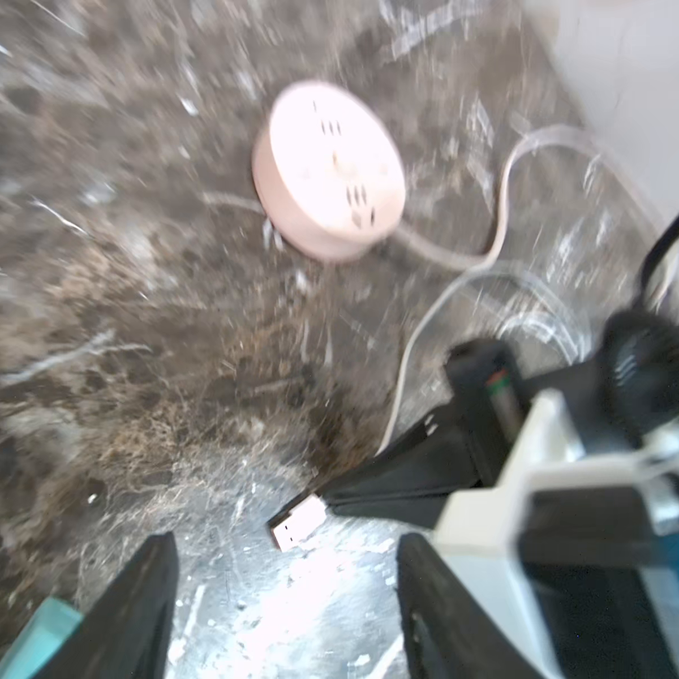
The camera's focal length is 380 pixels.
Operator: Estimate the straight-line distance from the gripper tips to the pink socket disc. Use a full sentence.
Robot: Right now, the pink socket disc is 20.1 cm from the gripper tips.
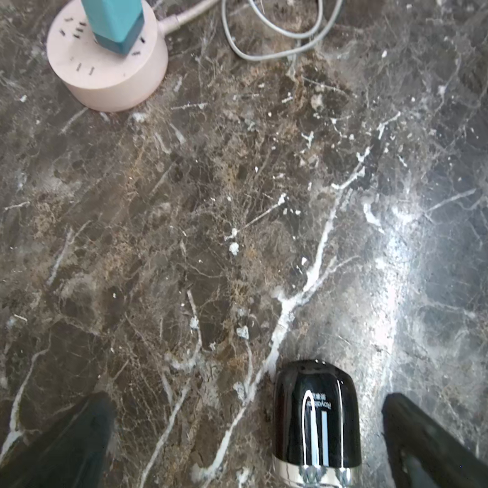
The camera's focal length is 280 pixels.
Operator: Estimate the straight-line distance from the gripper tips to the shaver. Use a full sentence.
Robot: Right now, the shaver is 10.4 cm from the gripper tips.
